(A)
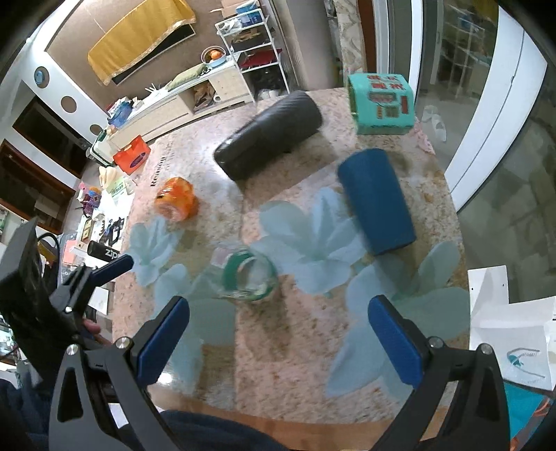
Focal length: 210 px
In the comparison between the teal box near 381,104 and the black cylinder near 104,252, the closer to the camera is the teal box.
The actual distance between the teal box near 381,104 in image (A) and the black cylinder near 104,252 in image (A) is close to 37 inches.
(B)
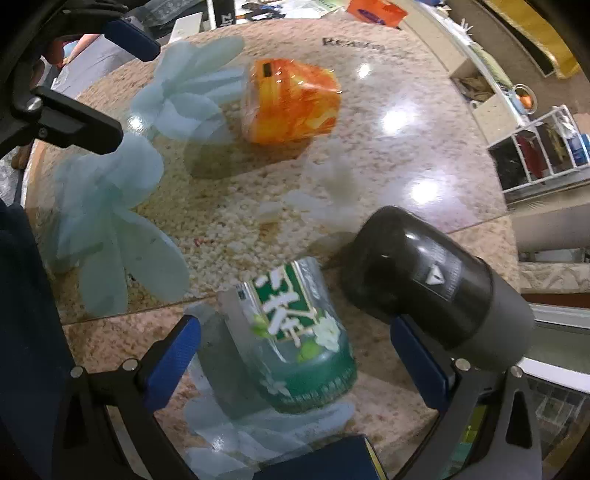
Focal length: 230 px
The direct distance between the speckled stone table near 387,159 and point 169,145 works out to 6 inches.
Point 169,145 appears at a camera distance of 5 inches.
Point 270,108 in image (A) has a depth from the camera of 11 inches.
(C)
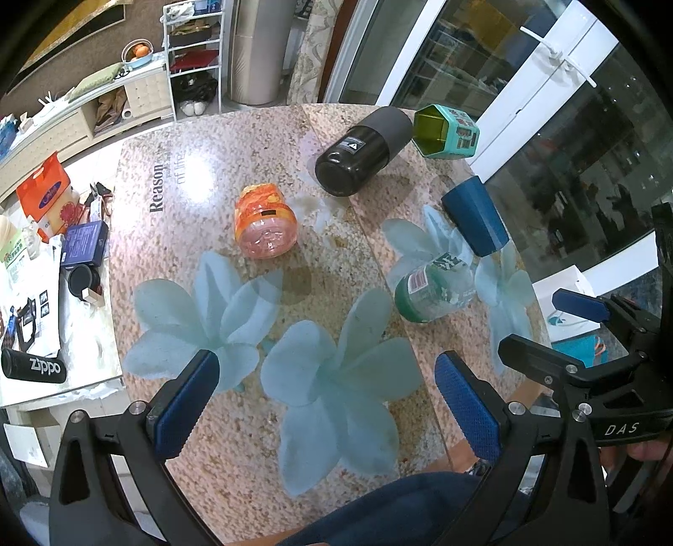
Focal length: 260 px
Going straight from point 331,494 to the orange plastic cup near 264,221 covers 12 inches.
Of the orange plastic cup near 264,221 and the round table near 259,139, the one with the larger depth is the round table.
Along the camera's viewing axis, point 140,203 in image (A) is 16 inches out.
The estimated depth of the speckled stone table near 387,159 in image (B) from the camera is 6 inches.
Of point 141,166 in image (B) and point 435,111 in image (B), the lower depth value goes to point 141,166 in image (B).
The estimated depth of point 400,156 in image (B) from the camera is 6 inches.
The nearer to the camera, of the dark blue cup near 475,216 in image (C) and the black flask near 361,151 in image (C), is the black flask.
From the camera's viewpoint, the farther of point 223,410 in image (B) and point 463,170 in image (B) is point 463,170 in image (B).
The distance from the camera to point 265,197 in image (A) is 12 inches.
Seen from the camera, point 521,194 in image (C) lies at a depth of 32 inches.
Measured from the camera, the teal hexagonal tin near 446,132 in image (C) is 14 inches away.
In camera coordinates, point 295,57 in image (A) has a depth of 45 inches.
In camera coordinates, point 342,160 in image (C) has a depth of 11 inches.
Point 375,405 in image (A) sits 7 inches from the camera.
